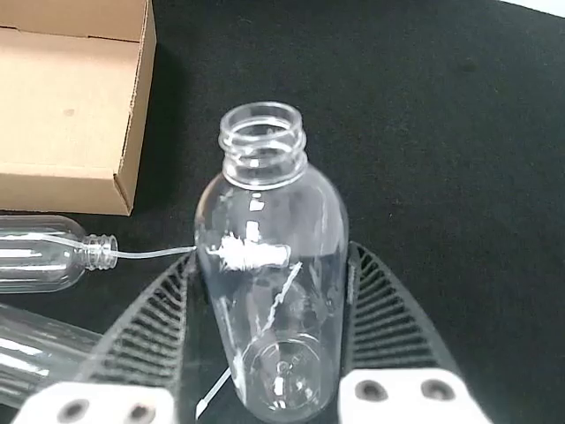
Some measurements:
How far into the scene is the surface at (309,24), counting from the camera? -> About 36 centimetres.
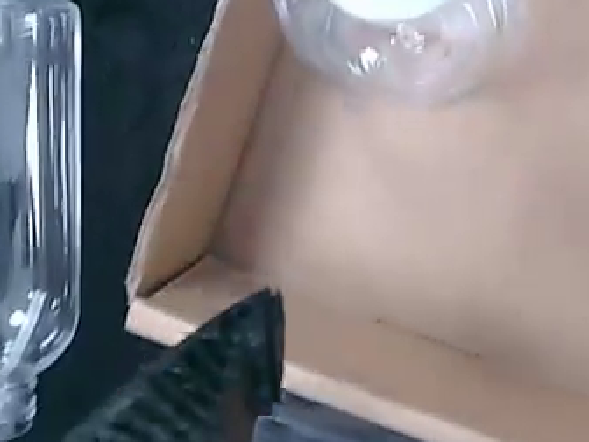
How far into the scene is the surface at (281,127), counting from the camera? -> About 22 centimetres.
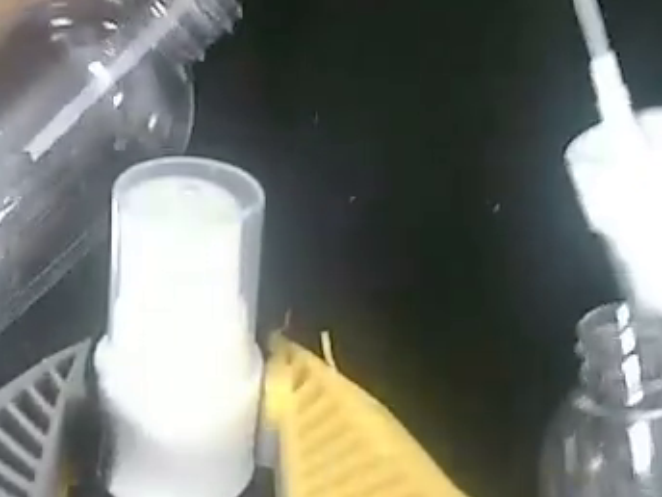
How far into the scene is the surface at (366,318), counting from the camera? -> About 21 centimetres.
